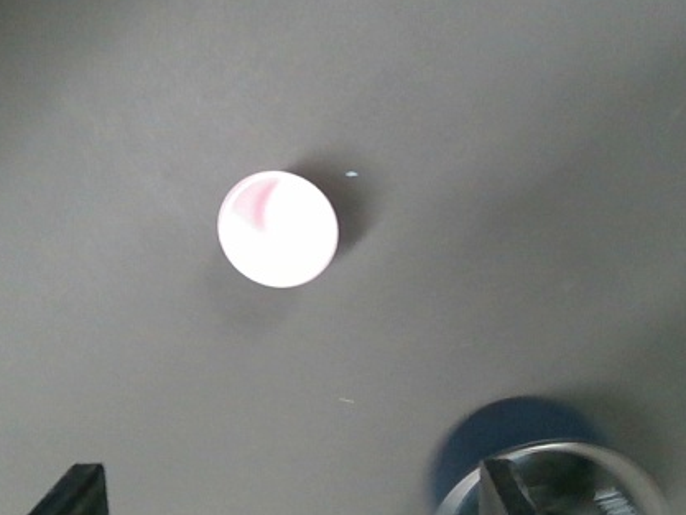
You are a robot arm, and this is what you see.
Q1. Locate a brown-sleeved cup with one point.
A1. I can't answer that: there isn't a brown-sleeved cup in the photo.

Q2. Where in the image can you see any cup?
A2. [277, 231]

